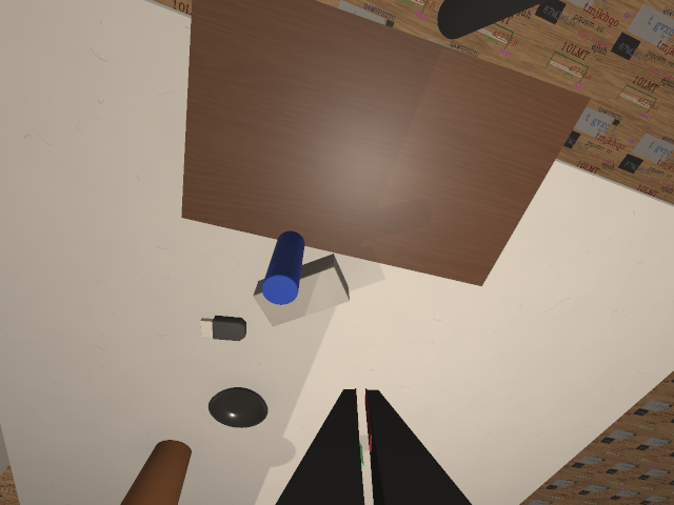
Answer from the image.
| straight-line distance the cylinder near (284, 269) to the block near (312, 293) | 77 mm |
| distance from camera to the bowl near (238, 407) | 430 mm |
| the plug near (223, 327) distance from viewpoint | 353 mm |
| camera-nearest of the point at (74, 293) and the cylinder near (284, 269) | The cylinder near (284, 269) |
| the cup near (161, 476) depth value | 419 mm |
